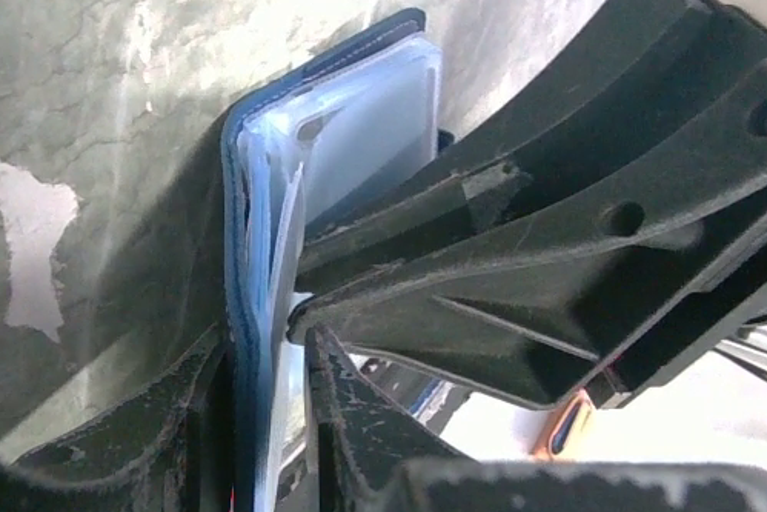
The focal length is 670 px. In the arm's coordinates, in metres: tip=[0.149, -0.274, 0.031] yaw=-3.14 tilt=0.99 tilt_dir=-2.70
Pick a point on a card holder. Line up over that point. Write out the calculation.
Card holder: pixel (349, 126)
Going straight down, the gripper lands at: (185, 290)
Offset right in the picture ≈ 0.049 m
Offset up in the picture ≈ 0.032 m
Picture right, in the arm's axes = (cos(yaw), sin(yaw)) = (cos(-3.14), sin(-3.14)) = (-1.000, -0.002)
Picture up, in the arm's axes = (-sin(yaw), cos(yaw)) = (0.002, -1.000)
Move = offset right * picture right + offset up * picture up = 0.049 * (-1.000, -0.002) + 0.032 * (0.002, -1.000) = (-0.049, -0.032) m
Goal = tip + move = (0.149, -0.274) + (-0.049, -0.032) = (0.100, -0.306) m
Length of the move = sqrt((-0.049)^2 + (-0.032)^2) = 0.059 m
Lined up to begin with (within 0.02 m)? 0.059 >= 0.02, so no
